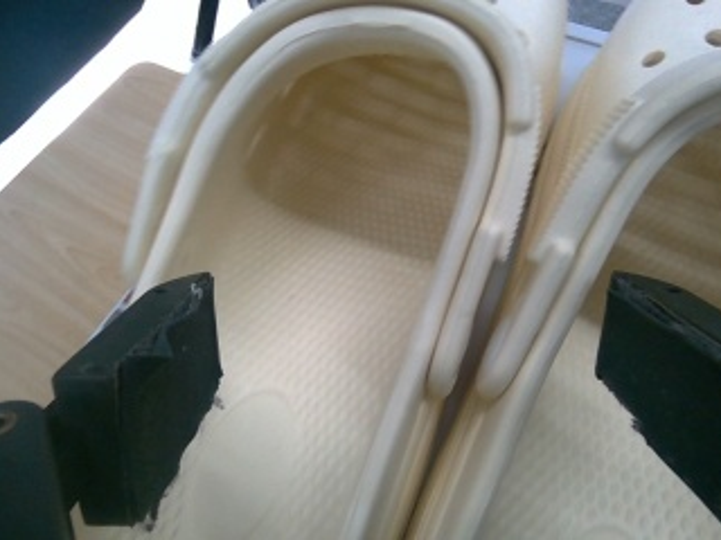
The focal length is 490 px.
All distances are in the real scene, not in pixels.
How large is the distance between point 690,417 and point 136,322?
8.5 centimetres

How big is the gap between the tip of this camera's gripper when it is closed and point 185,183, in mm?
62

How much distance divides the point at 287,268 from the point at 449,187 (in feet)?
0.21

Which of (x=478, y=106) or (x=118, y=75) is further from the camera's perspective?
(x=118, y=75)

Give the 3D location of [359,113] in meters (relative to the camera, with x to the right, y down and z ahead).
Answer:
(0.000, -0.061, 0.190)

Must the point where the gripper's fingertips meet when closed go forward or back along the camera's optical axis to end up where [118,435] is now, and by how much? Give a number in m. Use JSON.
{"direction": "back", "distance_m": 0.049}

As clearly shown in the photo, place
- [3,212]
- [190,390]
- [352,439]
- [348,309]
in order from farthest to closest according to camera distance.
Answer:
[3,212], [348,309], [352,439], [190,390]

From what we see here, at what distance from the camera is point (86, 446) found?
0.210ft

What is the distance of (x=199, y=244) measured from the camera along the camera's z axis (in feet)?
0.46

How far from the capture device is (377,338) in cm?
14.6

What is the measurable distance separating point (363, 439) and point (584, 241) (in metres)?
0.07

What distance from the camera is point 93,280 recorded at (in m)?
0.39

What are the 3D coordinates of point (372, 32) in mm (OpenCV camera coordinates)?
(3, -51, 105)

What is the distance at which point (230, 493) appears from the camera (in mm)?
130

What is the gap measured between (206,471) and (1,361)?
33.0 centimetres

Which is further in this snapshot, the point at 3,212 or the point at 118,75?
the point at 118,75

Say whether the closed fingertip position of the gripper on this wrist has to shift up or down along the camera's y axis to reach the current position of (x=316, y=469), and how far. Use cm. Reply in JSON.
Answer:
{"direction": "down", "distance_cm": 4.6}

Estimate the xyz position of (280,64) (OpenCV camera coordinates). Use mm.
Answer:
(-19, -48, 115)

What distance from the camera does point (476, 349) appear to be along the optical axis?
113mm

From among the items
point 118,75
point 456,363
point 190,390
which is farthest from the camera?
point 118,75

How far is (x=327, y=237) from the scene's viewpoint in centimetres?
16.7

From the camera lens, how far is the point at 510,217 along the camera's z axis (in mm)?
101

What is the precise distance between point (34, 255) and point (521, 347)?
1.414ft

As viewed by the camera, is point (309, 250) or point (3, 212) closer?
point (309, 250)

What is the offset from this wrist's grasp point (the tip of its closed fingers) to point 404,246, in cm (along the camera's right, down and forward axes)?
(0.5, -1.4, 5.1)

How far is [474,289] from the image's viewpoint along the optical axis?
4.08 inches

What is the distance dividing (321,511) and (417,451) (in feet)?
0.11
